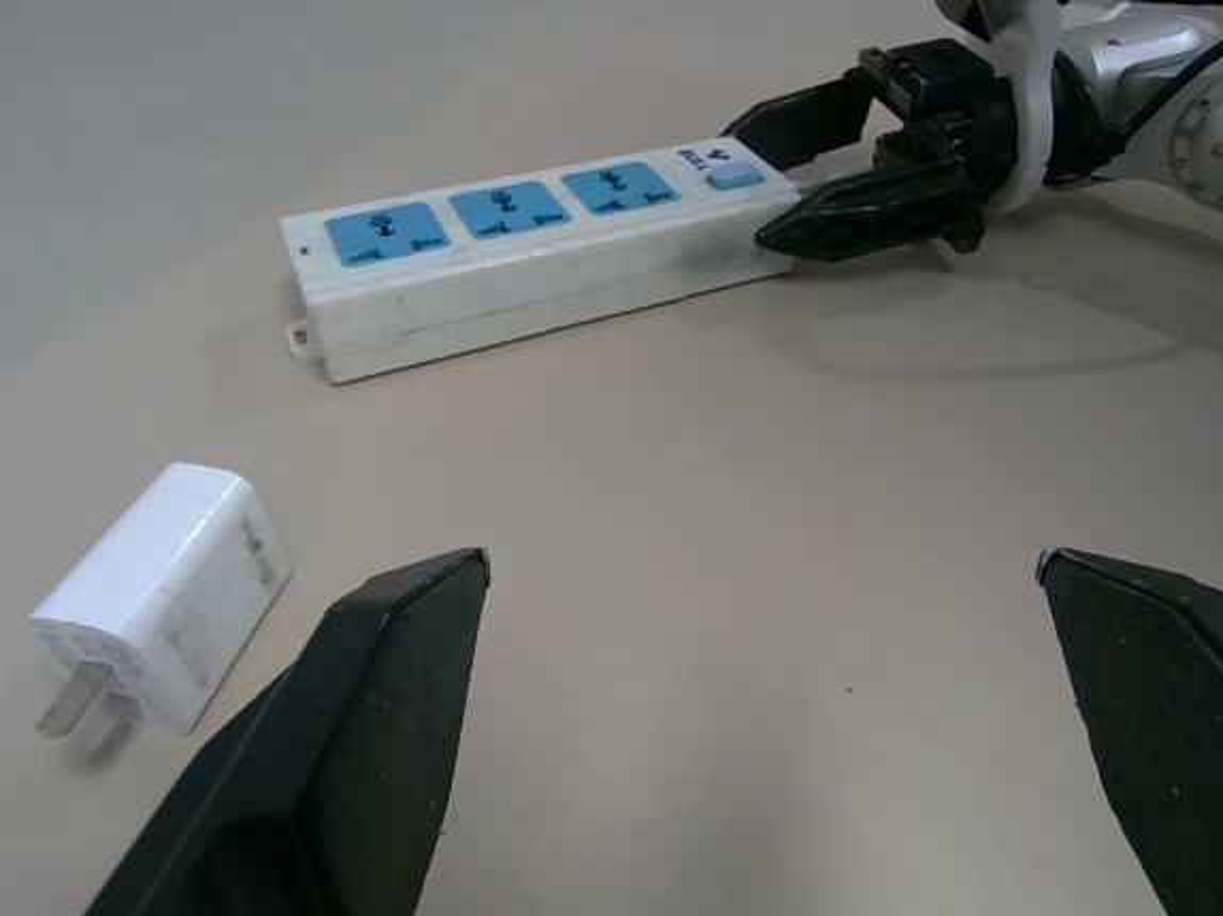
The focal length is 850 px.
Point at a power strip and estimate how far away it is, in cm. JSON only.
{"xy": [533, 237], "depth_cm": 27.0}
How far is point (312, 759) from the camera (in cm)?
6.1
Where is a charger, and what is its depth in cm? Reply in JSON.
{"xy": [158, 597], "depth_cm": 16.3}
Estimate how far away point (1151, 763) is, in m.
0.080
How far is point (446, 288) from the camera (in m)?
0.260
